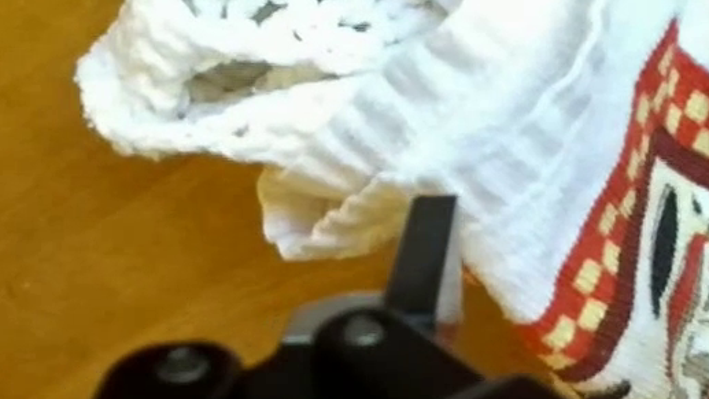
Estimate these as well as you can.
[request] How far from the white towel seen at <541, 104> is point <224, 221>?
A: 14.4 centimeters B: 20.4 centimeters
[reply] A
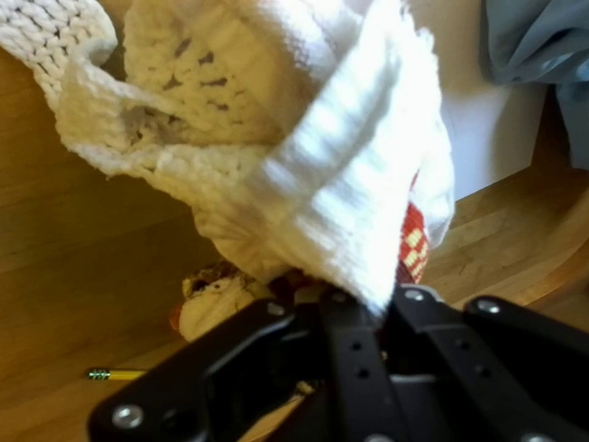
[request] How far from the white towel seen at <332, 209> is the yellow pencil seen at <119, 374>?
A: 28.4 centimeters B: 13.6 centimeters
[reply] A
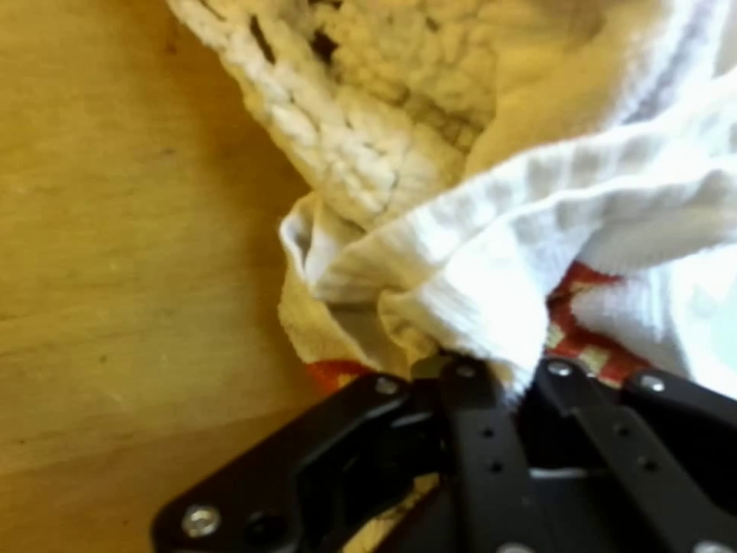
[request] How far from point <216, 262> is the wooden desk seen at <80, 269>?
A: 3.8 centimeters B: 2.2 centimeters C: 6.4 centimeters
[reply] A
